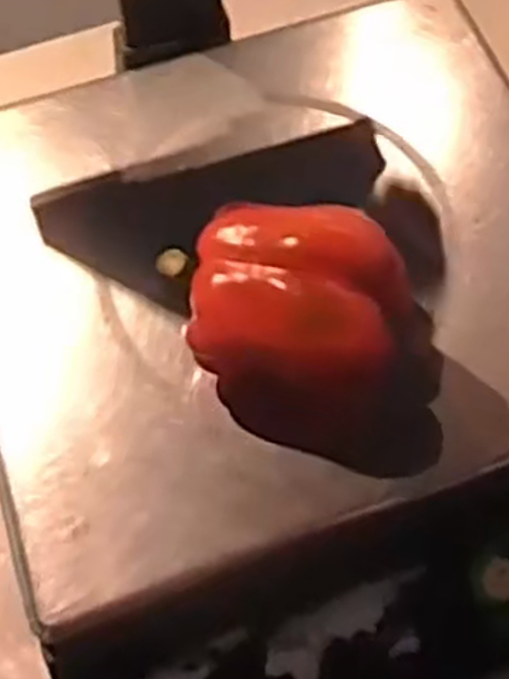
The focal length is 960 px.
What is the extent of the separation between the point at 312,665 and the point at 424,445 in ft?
0.446

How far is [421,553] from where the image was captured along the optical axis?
531 millimetres

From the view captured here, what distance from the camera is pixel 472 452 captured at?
1.649 ft

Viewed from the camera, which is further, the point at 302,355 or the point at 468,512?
the point at 468,512

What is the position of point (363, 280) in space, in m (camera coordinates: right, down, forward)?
(0.051, -0.029, 0.454)

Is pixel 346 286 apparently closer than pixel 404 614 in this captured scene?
Yes

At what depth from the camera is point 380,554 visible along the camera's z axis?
1.705 ft

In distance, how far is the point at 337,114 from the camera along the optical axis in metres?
0.560

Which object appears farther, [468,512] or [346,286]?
[468,512]

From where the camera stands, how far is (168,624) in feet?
1.636

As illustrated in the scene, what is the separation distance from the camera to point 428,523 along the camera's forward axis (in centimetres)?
51.8

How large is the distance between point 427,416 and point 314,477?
64 millimetres

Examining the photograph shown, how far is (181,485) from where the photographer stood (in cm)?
50.0

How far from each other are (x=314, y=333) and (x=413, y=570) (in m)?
0.174

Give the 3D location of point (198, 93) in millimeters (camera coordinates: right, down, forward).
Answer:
(-34, -150, 570)

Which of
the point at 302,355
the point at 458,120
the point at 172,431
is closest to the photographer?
the point at 302,355

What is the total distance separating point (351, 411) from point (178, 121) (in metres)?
0.207

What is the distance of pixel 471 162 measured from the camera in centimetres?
56.6

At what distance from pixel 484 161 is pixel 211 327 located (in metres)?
0.218

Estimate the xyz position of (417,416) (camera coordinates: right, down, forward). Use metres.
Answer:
(0.081, 0.036, 0.497)

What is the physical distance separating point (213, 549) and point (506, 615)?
18.2 cm

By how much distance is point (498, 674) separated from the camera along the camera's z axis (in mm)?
595

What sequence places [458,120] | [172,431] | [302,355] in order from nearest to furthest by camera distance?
[302,355] < [172,431] < [458,120]
